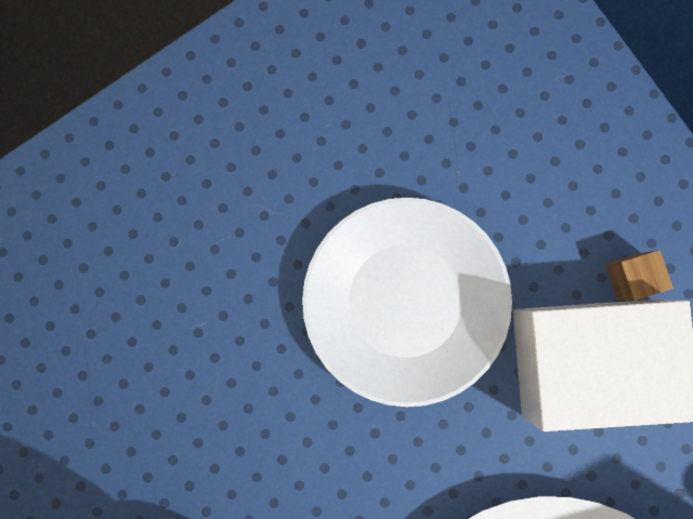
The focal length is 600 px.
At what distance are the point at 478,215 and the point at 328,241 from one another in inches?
4.86

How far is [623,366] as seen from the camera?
16.47 inches

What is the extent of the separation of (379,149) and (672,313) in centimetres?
24.8

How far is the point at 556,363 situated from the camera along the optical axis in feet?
1.377

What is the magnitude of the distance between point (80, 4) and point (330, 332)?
1.221 metres

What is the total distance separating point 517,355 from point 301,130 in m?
0.250

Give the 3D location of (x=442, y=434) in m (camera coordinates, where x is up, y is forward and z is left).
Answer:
(-0.138, 0.475, -0.076)

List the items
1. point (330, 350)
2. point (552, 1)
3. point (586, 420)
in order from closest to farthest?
point (586, 420) < point (330, 350) < point (552, 1)

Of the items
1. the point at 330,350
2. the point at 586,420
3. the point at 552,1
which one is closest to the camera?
the point at 586,420

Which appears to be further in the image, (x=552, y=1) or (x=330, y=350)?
(x=552, y=1)

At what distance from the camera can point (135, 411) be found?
483 millimetres

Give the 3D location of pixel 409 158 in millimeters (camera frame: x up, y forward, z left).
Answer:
(82, 488, -51)

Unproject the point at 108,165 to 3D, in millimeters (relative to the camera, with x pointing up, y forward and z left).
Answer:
(77, 495, 196)

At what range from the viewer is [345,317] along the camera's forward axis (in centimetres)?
47.6

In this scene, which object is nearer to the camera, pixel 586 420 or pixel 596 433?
pixel 586 420

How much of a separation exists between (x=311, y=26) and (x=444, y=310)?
10.15 inches

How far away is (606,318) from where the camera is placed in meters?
0.420

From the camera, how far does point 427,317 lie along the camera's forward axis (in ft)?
1.562

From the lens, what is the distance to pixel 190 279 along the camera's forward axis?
48.7cm

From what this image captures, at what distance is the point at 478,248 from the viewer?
46.4 centimetres

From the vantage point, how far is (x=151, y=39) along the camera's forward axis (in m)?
1.331

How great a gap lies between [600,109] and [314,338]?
11.59 inches
